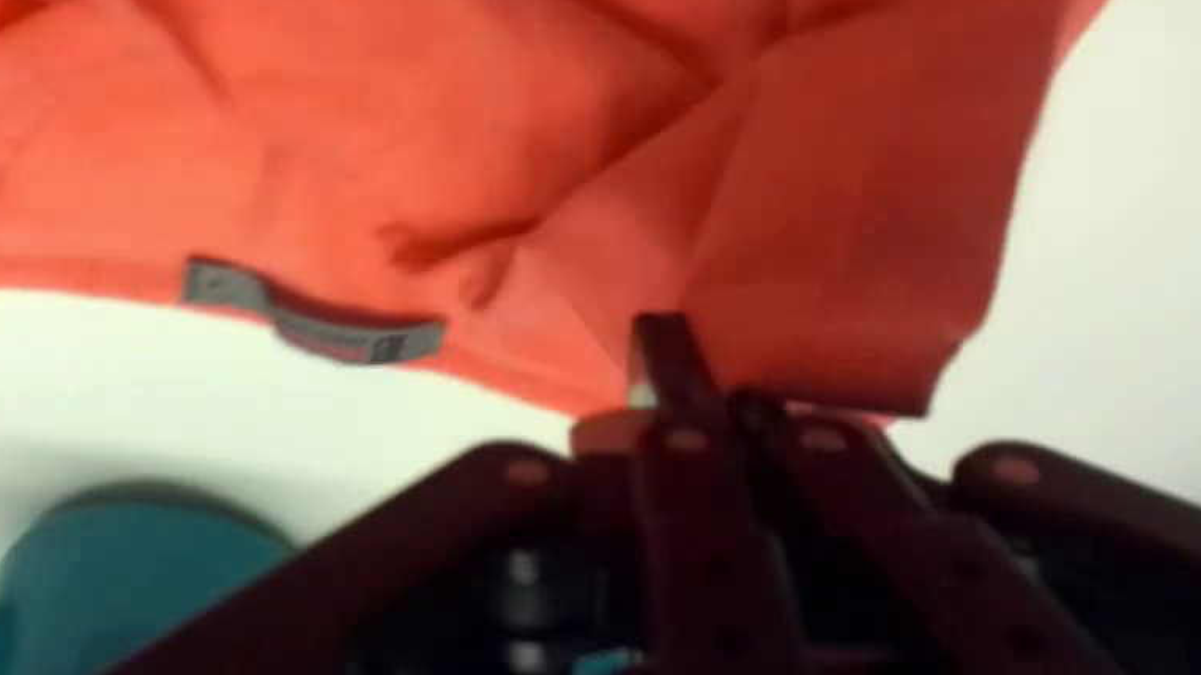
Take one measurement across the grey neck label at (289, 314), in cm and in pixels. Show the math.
Physical size ≈ 6.5 cm
Edges: (181, 284), (433, 354)
Apparent size = √((433 - 181)² + (354 - 284)²) = 262 px
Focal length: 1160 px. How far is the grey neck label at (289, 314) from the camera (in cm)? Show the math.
Distance = focal length · physical size / apparent size = 1160 · 6.5 / 262 = 28.8 cm
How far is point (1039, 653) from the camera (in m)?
0.087
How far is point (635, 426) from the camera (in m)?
0.133
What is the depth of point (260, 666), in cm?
9.3
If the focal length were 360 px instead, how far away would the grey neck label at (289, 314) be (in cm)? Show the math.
Distance = focal length · physical size / apparent size = 360 · 6.5 / 262 = 8.9 cm
